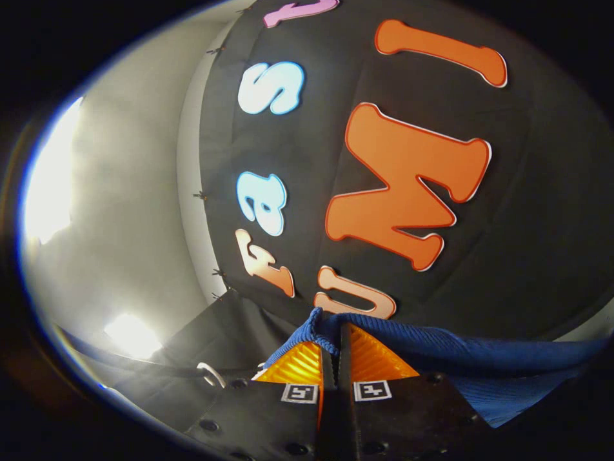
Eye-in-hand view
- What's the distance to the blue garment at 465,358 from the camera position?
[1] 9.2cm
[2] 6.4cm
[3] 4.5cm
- [1] 9.2cm
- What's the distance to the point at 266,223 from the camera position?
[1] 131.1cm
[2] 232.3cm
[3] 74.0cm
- [3] 74.0cm
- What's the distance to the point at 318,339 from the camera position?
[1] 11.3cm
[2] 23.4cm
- [1] 11.3cm
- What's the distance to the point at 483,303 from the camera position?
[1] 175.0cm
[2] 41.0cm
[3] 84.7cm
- [2] 41.0cm
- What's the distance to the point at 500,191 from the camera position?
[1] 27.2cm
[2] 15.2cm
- [1] 27.2cm
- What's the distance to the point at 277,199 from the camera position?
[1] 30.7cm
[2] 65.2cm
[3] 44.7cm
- [2] 65.2cm
